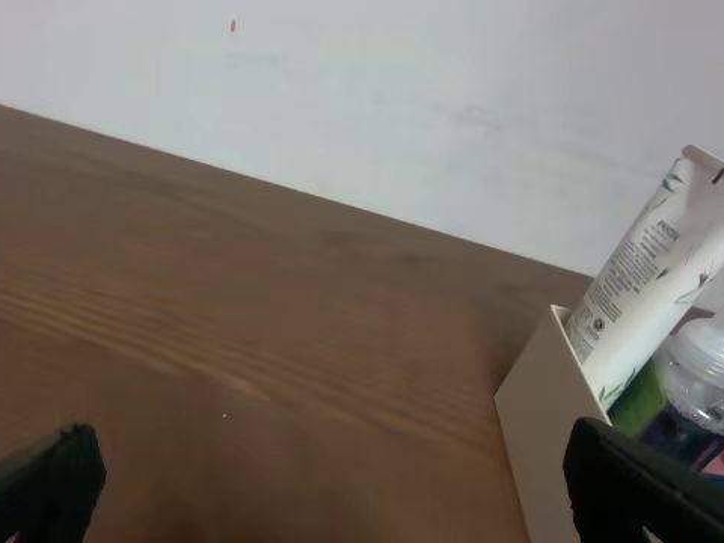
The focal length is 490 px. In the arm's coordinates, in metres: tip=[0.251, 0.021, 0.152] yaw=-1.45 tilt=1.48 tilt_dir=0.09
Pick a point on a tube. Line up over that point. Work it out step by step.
Tube: at (712, 201)
Where the gripper would land: below the image
Offset right in the image ≈ 0.198 m
Offset up in the image ≈ 0.165 m
Image right, in the arm's axes = (cos(yaw), sin(yaw)) = (cos(-1.45), sin(-1.45)) = (0.121, -0.993)
Image up, in the arm's axes = (-sin(yaw), cos(yaw)) = (0.993, 0.121)
Move = offset right × image right + offset up × image up = 0.198 × (0.121, -0.993) + 0.165 × (0.993, 0.121) = (0.188, -0.177) m
Target = tip + move = (0.251, 0.021) + (0.188, -0.177) = (0.439, -0.156) m
Length of the move = √(0.188² + (-0.177)²) = 0.258 m
Lined up before moving (within 0.02 m)? 0.258 ≥ 0.02, so no
